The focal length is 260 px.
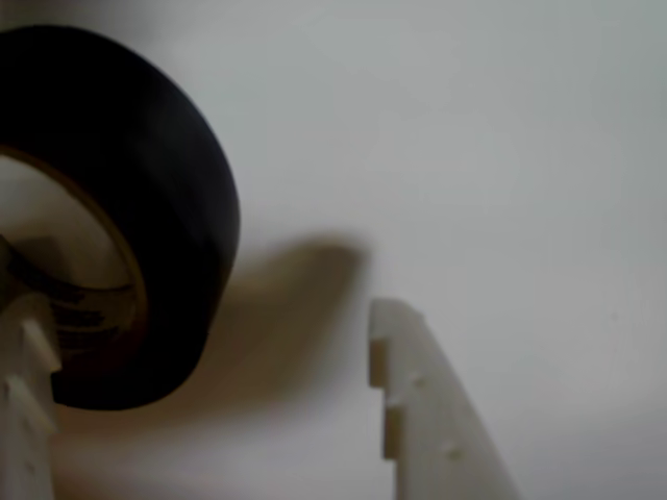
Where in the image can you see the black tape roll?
[156, 198]

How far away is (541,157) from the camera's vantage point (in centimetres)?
10.5
